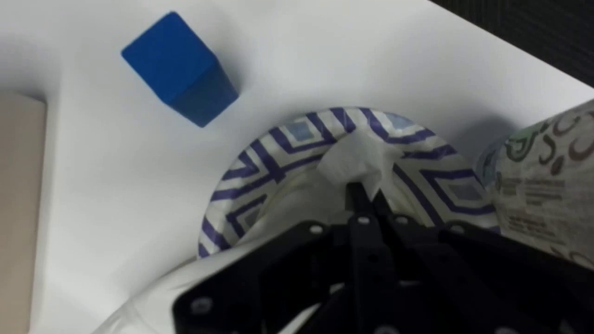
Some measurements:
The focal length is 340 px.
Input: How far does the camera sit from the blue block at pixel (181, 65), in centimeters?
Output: 14.4
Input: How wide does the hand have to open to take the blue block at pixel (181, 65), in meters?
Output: 0.030
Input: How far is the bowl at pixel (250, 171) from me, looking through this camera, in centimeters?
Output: 18.8
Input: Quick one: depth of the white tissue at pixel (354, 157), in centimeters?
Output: 17.7
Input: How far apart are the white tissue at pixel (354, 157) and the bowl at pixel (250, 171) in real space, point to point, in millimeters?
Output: 57
